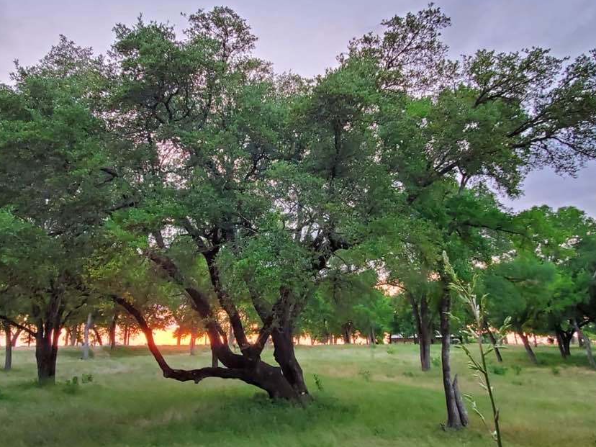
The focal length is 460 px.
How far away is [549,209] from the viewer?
16377 mm

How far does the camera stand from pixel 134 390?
70.0 feet

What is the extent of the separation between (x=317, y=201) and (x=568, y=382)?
74.0 feet

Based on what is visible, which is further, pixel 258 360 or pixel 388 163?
pixel 258 360

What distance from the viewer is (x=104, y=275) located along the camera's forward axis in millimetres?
13392

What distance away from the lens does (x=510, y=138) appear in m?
14.0

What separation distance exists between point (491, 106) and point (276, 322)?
905cm

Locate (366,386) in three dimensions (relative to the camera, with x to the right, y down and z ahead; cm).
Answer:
(331, 794, 2247)

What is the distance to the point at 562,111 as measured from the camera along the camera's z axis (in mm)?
13854

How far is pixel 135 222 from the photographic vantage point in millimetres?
11126

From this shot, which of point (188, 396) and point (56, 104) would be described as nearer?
point (56, 104)

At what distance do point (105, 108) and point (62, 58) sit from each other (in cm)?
511

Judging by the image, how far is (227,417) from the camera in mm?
14589

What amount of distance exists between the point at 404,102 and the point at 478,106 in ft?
6.84

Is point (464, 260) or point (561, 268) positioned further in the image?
point (561, 268)

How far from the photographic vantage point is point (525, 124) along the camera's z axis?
14.5 m

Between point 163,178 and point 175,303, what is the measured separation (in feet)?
30.0

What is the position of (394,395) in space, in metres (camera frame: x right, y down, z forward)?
(3.94, 7.12, 19.11)

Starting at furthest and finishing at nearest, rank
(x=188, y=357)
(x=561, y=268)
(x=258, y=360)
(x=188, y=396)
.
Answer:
(x=188, y=357) → (x=561, y=268) → (x=188, y=396) → (x=258, y=360)

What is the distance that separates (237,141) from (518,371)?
26.2m

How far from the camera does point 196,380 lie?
16.0 m

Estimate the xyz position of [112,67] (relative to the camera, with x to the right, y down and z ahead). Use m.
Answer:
(-5.77, -4.85, 13.86)

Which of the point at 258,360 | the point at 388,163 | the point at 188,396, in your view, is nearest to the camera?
the point at 388,163
